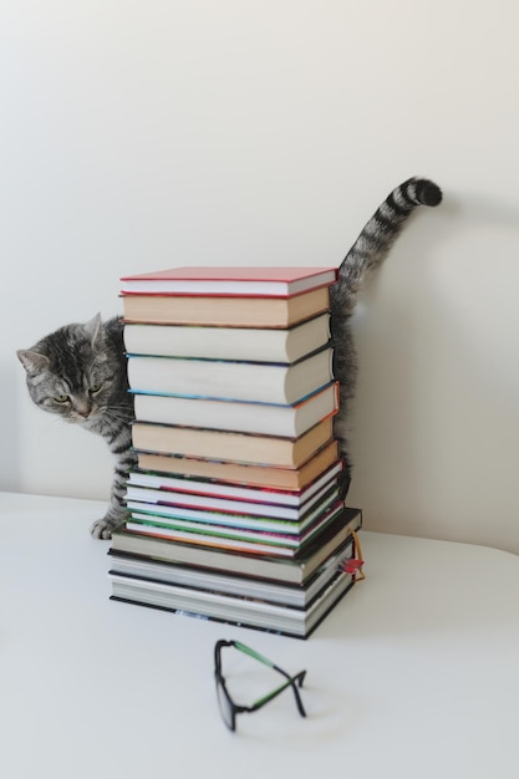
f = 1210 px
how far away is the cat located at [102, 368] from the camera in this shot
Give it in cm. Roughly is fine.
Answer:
Around 143 centimeters
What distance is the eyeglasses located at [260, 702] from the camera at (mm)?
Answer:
Around 1066 millimeters
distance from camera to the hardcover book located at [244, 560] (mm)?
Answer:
Around 1203 millimeters
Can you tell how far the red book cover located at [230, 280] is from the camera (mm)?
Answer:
Around 1163 millimeters
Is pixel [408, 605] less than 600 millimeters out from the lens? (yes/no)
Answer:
No
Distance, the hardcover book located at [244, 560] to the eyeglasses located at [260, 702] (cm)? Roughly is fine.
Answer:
Around 17 centimeters
